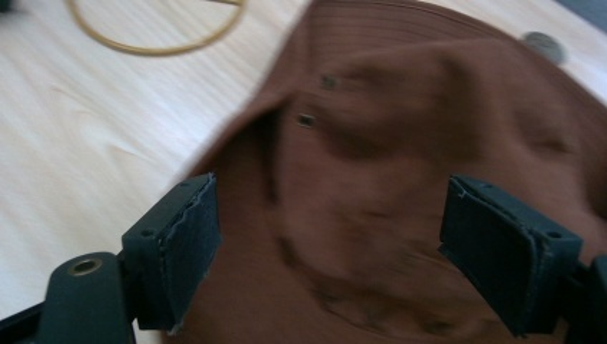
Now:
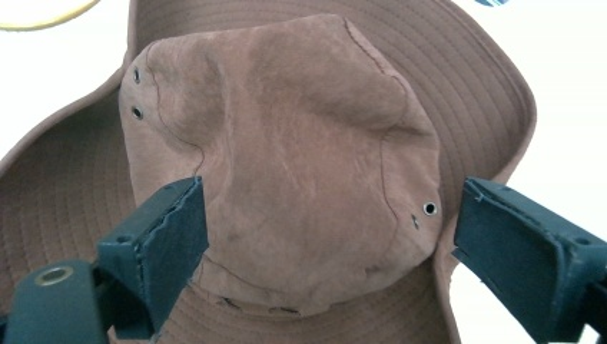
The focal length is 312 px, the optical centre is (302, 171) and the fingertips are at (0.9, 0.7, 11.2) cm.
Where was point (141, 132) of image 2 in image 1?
[304, 141]
